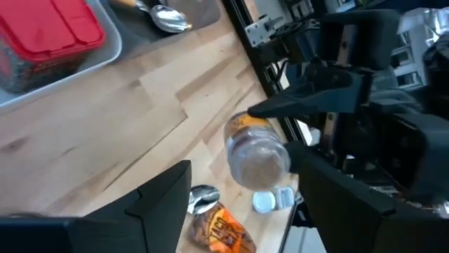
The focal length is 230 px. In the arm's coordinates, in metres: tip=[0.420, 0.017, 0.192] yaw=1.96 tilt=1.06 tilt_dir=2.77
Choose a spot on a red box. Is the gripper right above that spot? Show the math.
Red box: pixel (51, 29)
Going straight down, the gripper lands at: (83, 188)
Error right in the image ≈ -0.072 m
Error up in the image ≈ 0.102 m
Image right, in the arm's axes = (cos(yaw), sin(yaw)) = (cos(1.96), sin(1.96)) = (-0.379, 0.925)
Image up, in the arm's axes = (-sin(yaw), cos(yaw)) = (-0.925, -0.379)
Move = error right × image right + error up × image up = -0.072 × (-0.379, 0.925) + 0.102 × (-0.925, -0.379) = (-0.067, -0.105) m
New position = tip + move = (0.420, 0.017) + (-0.067, -0.105) = (0.353, -0.088) m
Length of the move = √((-0.067)² + (-0.105)²) = 0.125 m
Lined up (within 0.02 m)? 0.125 ≥ 0.02, so no
